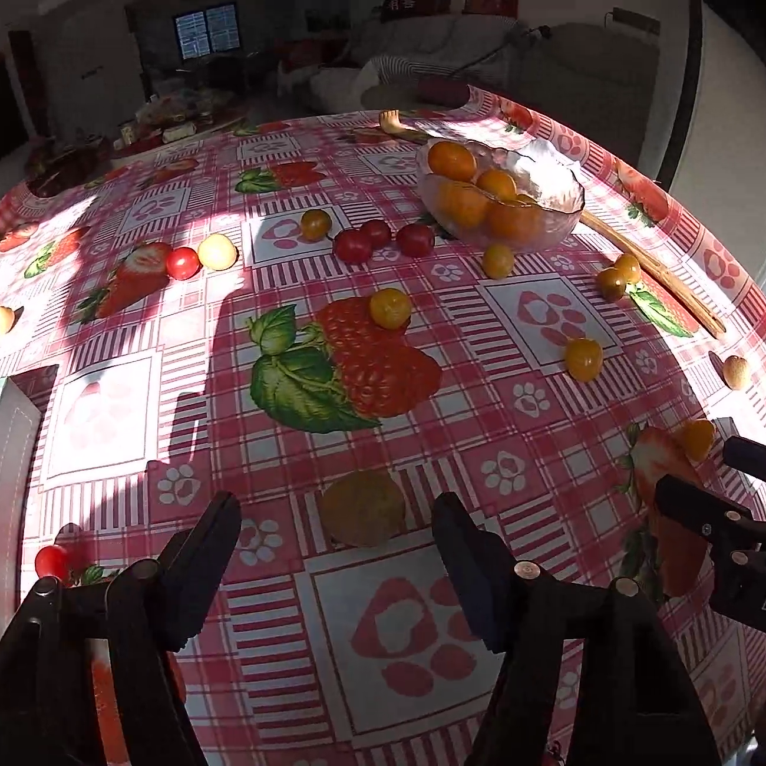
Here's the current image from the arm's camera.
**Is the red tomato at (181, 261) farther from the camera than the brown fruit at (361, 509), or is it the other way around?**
red tomato

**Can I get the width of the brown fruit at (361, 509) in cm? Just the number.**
2.7

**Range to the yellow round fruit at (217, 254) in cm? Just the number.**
20.0

